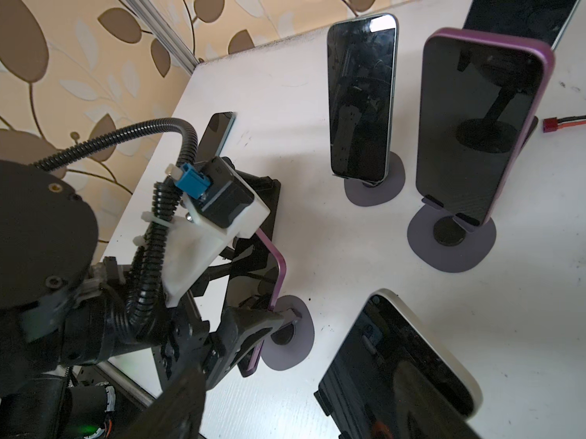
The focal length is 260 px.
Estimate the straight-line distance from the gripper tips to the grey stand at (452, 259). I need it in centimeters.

25.6 cm

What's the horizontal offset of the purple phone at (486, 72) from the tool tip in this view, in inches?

4.2 in to the right

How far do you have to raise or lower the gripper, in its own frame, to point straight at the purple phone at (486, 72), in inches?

3.8 in up

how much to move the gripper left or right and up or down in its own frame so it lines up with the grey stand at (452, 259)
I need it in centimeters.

16.8 cm to the right, 6.8 cm down

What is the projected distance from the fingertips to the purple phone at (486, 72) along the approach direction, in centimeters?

10.8 cm

